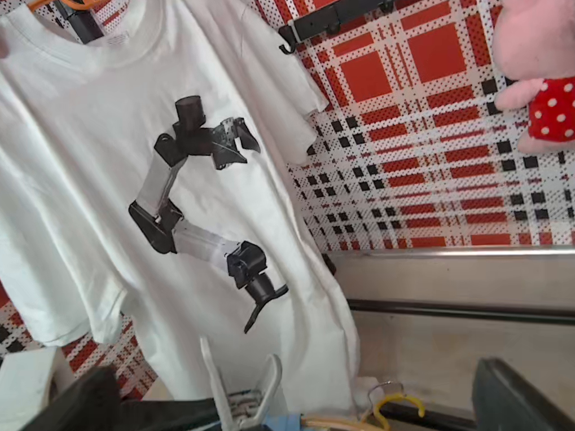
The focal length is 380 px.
Question: In which direction, right or left, would the white t-shirt at (59, 113) travel across the frame if it were taken away from the middle?
Answer: left

Question: To slide the white t-shirt at (59, 113) away from the centre of the photo, which side of it should you push on, left or right?
Answer: right

